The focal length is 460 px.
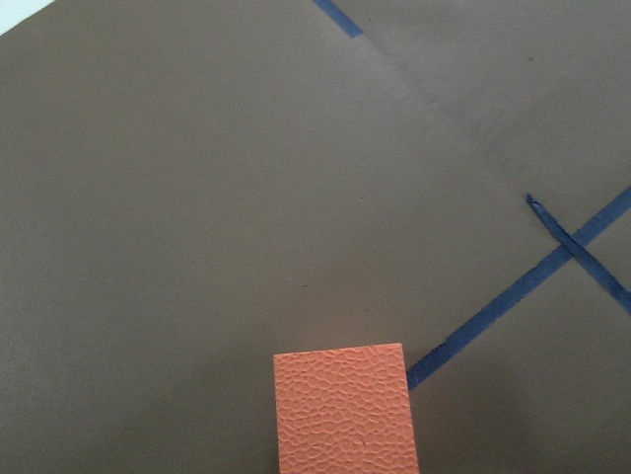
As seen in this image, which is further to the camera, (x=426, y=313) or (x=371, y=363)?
(x=426, y=313)

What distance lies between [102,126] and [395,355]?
0.265 m

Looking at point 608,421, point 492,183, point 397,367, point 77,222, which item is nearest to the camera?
point 397,367

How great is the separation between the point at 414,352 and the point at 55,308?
229mm

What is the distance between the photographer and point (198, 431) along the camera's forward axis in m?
0.267

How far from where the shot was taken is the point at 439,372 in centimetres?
26.3

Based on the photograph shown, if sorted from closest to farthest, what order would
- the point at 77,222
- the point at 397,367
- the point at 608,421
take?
1. the point at 397,367
2. the point at 608,421
3. the point at 77,222

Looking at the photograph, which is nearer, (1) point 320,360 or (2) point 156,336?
(1) point 320,360

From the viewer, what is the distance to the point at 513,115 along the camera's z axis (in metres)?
0.306

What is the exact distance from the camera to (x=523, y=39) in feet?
1.058

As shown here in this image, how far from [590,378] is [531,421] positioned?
0.041 meters

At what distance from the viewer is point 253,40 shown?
0.344m

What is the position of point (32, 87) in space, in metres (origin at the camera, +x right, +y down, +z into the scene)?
(-0.218, -0.117, 0.351)

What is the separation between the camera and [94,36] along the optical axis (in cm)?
36.0

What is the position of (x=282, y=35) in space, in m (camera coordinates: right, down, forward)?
(-0.025, -0.153, 0.343)

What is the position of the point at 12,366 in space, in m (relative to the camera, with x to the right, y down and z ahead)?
(-0.192, 0.080, 0.289)

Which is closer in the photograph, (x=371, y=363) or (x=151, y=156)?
(x=371, y=363)

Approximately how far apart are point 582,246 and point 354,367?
164 mm

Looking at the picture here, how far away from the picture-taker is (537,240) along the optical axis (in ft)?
0.919

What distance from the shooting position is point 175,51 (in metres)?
0.348

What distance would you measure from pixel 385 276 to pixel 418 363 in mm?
54

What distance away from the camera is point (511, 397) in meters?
0.256

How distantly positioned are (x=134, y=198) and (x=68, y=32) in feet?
0.535
